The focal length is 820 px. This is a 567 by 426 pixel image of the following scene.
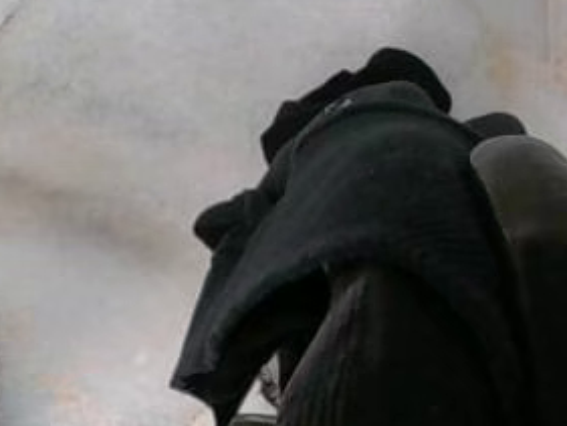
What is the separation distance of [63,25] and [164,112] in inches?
4.17

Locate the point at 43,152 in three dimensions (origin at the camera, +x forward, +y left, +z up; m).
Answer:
(0.662, 0.187, 0.047)

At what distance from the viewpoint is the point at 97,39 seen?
659mm

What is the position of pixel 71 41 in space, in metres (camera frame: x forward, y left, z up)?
(0.661, 0.164, 0.134)

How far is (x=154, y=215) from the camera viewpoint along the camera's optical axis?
648mm

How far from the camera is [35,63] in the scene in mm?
665

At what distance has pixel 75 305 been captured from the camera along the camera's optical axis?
2.152 feet

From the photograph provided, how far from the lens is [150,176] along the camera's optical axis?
650 mm

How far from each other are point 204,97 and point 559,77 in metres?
0.274

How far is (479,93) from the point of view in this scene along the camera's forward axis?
2.036ft

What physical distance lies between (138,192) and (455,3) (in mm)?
285

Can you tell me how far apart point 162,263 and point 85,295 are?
0.217 ft

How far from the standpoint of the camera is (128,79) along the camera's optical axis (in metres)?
0.654

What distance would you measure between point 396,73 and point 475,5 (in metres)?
0.088

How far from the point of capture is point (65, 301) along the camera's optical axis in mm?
657

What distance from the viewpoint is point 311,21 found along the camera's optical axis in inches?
25.09

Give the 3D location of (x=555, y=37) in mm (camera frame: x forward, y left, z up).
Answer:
(615, -209, 135)
